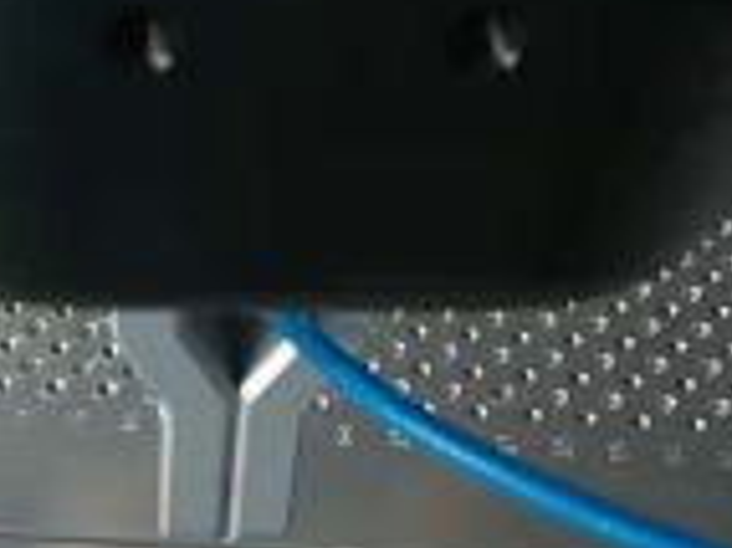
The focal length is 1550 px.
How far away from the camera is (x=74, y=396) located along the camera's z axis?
0.57 meters

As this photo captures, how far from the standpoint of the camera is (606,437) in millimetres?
595

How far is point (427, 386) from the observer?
0.60 meters

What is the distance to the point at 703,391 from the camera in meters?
0.62

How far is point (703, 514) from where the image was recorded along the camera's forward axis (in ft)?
1.89

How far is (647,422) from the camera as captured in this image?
23.73 inches

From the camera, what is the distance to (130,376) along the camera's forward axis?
0.58m
